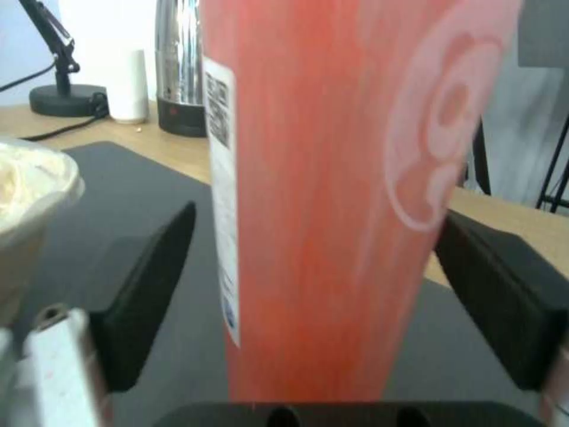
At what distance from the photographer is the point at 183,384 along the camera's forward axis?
15.5 centimetres

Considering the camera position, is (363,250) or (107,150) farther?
(107,150)

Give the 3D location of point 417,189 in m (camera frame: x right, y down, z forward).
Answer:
(0.029, -0.004, 0.064)

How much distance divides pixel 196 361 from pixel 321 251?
0.132 m

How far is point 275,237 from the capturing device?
0.066 meters

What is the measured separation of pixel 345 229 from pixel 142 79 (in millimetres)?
571

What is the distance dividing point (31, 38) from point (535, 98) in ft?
9.945

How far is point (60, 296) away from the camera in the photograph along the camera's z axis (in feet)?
0.639

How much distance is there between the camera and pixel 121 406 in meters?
0.143

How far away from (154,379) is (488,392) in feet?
0.630

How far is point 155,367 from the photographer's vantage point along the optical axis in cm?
16.1

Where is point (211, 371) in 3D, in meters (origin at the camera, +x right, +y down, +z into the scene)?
(-0.043, 0.067, 0.162)

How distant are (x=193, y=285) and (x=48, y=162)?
110mm

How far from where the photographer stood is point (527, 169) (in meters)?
2.388

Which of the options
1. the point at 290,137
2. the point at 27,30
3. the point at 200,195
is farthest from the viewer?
the point at 27,30

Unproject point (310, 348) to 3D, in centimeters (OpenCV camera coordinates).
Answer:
(0.7, 2.7, 7.7)

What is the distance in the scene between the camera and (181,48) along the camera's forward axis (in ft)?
1.547

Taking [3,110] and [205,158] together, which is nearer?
[205,158]

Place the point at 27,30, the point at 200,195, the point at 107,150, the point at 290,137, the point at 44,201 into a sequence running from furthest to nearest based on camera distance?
the point at 27,30, the point at 107,150, the point at 200,195, the point at 44,201, the point at 290,137

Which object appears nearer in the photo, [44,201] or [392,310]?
[392,310]

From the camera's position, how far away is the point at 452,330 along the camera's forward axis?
8.10 inches

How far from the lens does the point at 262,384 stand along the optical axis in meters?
0.088

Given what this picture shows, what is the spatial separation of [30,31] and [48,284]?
933 mm
